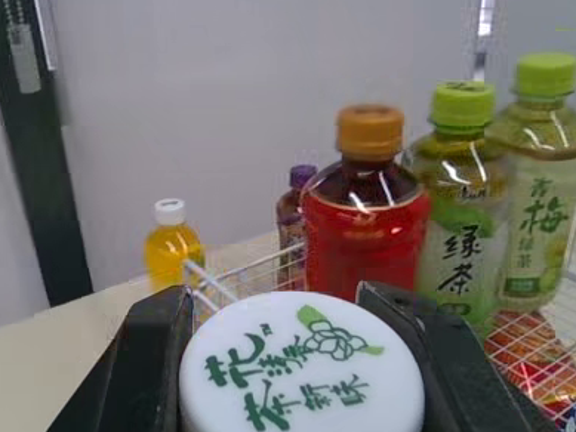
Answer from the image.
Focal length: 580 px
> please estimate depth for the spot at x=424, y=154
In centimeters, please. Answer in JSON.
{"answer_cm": 31.5}
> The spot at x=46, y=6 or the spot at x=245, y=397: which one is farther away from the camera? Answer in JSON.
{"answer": "spot at x=46, y=6"}
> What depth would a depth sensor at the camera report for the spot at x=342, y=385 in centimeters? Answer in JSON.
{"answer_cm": 7.1}
